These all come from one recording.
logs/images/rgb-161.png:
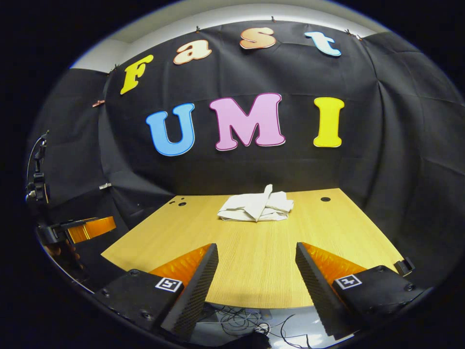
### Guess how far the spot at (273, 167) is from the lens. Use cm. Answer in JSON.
{"answer_cm": 72.9}

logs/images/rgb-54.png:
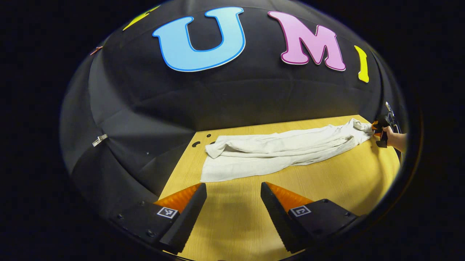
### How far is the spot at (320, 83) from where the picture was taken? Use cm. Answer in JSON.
{"answer_cm": 35.6}

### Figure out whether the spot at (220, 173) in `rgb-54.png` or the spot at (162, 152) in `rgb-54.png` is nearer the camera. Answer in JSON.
{"answer": "spot at (220, 173) in `rgb-54.png`"}

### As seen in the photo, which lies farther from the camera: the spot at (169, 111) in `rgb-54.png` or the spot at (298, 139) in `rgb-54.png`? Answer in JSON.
{"answer": "spot at (169, 111) in `rgb-54.png`"}

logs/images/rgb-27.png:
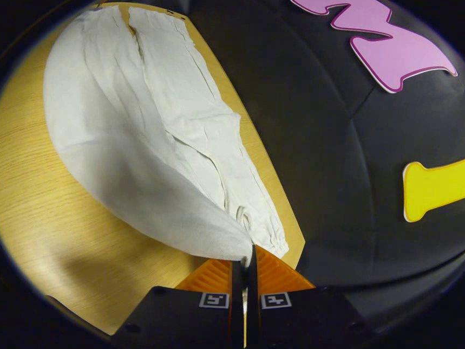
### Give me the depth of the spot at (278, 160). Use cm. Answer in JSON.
{"answer_cm": 45.2}

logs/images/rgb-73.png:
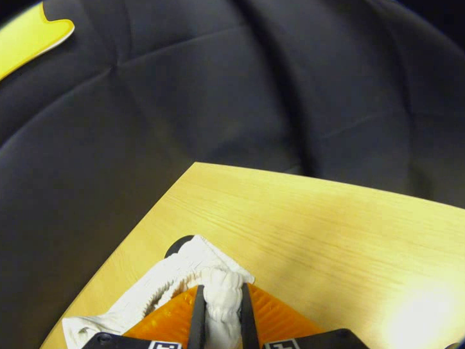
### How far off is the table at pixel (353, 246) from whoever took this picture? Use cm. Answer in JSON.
{"answer_cm": 15.5}

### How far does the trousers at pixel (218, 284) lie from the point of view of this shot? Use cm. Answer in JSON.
{"answer_cm": 12.3}

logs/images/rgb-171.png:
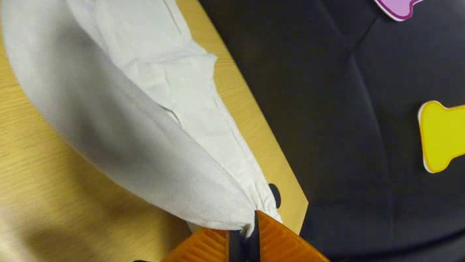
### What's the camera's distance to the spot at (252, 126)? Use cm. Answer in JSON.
{"answer_cm": 42.5}

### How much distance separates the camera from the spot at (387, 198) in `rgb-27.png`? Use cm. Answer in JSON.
{"answer_cm": 28.2}

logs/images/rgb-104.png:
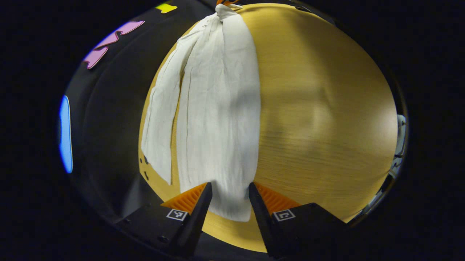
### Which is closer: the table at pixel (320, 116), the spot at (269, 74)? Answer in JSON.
{"answer": "table at pixel (320, 116)"}

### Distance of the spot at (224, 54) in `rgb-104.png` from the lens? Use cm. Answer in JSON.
{"answer_cm": 16.0}

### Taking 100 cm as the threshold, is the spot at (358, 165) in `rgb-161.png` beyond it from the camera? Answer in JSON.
{"answer": false}

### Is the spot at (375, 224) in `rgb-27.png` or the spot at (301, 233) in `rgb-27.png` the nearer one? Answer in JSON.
{"answer": "spot at (375, 224) in `rgb-27.png`"}

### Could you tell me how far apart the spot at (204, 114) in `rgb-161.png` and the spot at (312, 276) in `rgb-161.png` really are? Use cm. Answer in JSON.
{"answer_cm": 73.7}

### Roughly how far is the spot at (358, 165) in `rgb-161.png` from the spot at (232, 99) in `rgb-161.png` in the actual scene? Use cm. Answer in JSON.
{"answer_cm": 73.4}

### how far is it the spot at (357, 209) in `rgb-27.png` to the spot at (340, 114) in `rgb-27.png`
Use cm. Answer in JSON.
{"answer_cm": 26.6}

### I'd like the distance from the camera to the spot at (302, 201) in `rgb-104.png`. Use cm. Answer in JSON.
{"answer_cm": 9.6}

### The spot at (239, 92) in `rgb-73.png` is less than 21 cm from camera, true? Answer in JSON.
{"answer": false}

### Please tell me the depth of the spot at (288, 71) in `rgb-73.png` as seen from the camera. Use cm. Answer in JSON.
{"answer_cm": 35.1}

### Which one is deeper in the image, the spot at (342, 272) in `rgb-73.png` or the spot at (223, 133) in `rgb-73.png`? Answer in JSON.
{"answer": "spot at (223, 133) in `rgb-73.png`"}

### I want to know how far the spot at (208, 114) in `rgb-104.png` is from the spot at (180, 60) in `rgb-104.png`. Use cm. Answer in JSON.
{"answer_cm": 22.9}

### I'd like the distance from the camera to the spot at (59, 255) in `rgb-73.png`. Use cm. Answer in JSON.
{"answer_cm": 20.0}

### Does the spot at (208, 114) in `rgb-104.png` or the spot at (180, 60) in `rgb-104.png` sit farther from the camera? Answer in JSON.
{"answer": "spot at (180, 60) in `rgb-104.png`"}

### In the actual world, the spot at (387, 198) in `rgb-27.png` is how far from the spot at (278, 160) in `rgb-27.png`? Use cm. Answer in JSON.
{"answer_cm": 31.2}

